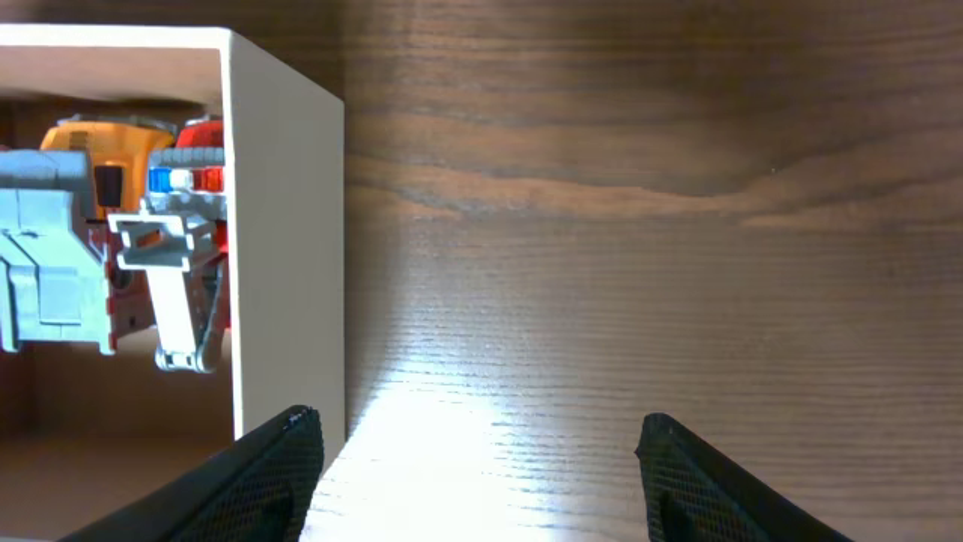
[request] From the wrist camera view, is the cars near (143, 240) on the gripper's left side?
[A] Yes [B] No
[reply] A
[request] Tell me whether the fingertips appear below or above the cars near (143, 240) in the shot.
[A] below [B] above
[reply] A
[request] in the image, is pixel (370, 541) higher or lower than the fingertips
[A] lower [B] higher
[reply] A
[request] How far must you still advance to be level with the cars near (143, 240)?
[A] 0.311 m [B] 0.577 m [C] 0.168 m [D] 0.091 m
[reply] D
